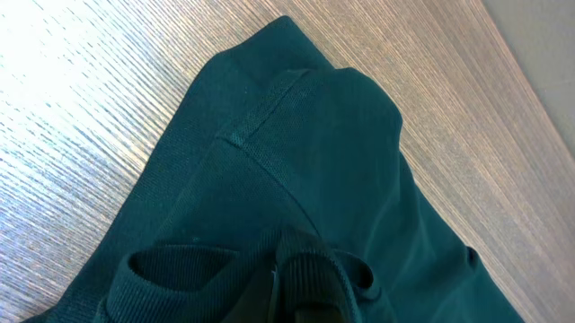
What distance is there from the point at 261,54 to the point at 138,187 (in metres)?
0.10

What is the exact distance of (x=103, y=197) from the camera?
0.14 m

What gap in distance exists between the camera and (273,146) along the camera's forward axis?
15.0cm

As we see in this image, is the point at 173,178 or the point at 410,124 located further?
the point at 410,124

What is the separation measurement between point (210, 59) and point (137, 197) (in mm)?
84

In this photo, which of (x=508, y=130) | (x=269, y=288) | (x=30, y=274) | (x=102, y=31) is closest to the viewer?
(x=269, y=288)

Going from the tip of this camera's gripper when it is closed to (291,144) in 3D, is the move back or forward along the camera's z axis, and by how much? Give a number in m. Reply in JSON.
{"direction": "forward", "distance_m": 0.059}

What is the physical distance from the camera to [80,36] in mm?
138

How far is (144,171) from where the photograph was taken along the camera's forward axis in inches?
5.56

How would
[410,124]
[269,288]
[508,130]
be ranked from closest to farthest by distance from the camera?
[269,288] < [410,124] < [508,130]

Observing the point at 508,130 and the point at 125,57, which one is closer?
the point at 125,57

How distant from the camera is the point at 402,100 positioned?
0.805 feet

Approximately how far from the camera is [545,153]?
36.9cm

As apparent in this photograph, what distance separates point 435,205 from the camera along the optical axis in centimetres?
25.0

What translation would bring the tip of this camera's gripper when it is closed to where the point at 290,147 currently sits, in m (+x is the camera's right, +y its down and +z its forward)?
(0.002, -0.041, 0.059)

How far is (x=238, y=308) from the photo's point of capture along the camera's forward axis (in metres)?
0.06

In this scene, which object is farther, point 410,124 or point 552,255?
point 552,255

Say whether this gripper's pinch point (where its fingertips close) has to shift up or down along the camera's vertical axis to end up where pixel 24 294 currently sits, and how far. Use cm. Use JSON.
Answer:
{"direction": "down", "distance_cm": 2.0}

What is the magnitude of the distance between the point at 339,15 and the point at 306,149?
127 millimetres

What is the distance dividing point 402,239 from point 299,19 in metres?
0.17

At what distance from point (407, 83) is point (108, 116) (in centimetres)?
22.5

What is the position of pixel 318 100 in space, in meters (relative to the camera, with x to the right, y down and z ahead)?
(0.017, -0.034, 0.162)

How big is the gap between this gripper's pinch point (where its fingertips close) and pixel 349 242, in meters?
0.09

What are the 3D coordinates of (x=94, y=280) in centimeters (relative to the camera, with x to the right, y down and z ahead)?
(-8.3, 5.1, 12.3)

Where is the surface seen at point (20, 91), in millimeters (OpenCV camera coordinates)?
(-116, -31, 125)

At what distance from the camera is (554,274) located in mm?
342

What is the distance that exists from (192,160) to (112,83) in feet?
0.18
